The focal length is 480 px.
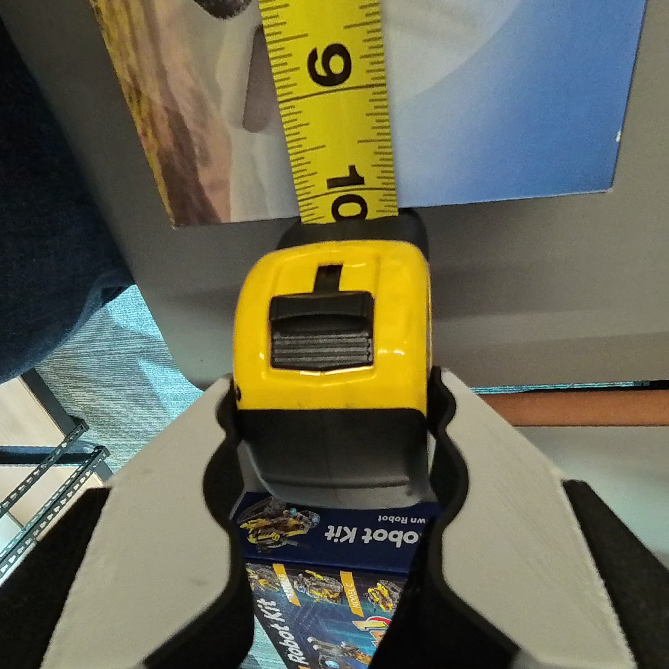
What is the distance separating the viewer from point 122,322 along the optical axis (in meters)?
1.275

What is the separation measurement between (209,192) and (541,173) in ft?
0.339

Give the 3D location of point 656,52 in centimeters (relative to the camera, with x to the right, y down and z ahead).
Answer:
(11.8, -10.0, 19.8)

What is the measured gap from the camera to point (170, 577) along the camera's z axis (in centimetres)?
6.8

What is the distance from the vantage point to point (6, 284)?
234 millimetres

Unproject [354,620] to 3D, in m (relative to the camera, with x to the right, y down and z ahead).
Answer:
(0.013, 0.199, 0.305)

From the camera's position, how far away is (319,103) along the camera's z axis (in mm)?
147

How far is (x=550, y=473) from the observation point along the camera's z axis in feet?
0.293

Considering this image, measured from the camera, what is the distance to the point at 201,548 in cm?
7.3

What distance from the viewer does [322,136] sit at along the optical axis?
15.1 cm

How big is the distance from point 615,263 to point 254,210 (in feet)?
0.559

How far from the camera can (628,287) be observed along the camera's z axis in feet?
0.782

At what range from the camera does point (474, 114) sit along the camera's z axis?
141 millimetres

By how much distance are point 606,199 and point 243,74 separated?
16.2cm

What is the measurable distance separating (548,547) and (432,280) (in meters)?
0.201

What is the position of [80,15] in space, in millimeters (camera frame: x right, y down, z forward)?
(-112, -137, 247)
